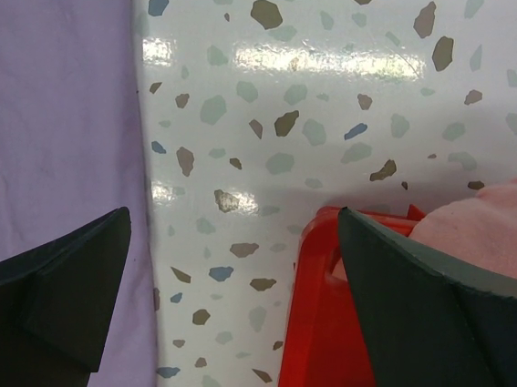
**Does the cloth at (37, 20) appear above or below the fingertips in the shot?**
above

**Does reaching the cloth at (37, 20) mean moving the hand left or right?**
left

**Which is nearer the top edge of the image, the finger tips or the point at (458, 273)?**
the finger tips

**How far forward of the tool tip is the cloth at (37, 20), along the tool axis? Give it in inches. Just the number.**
6.0

